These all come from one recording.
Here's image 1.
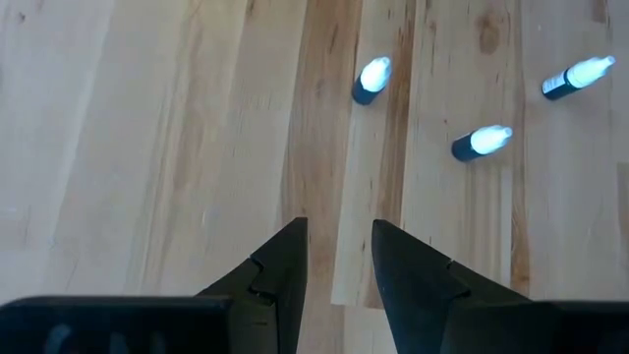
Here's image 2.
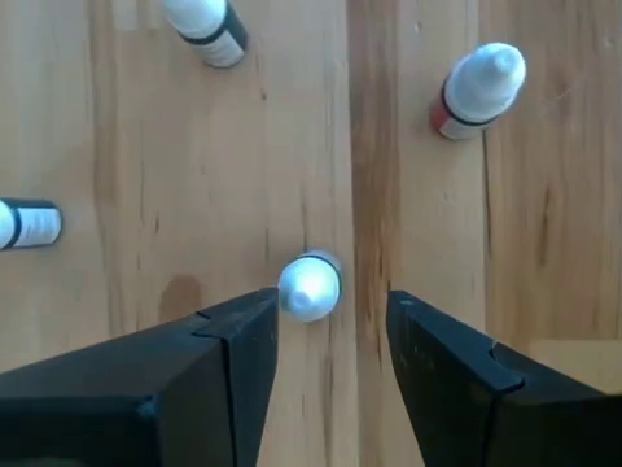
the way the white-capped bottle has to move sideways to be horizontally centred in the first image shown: left.
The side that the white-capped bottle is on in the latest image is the left.
